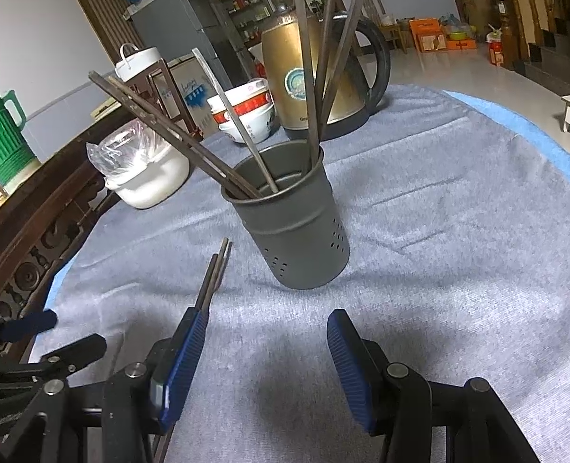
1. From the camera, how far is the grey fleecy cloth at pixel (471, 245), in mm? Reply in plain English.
Measured from the camera, the grey fleecy cloth at pixel (471, 245) is 202 millimeters away.
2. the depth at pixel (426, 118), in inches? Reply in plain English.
The distance between the lens and pixel (426, 118) is 15.0 inches.
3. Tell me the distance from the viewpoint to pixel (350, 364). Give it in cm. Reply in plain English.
The camera is separated from pixel (350, 364) by 7.9 centimeters.
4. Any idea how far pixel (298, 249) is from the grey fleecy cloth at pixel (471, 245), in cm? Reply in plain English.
As the crow flies, pixel (298, 249) to the grey fleecy cloth at pixel (471, 245) is 14.4 centimeters.
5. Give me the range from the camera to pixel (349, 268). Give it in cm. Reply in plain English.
Pixel (349, 268) is at a depth of 23.8 centimeters.
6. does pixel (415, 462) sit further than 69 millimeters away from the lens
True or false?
false
